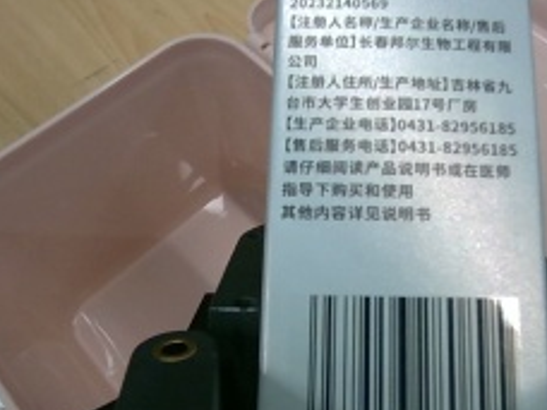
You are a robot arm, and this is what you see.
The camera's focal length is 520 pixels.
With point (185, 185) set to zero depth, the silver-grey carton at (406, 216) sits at -0.251 metres.
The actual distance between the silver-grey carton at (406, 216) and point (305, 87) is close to 0.024 metres.
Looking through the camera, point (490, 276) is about 0.069 metres away.
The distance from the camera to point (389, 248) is 0.071 metres.
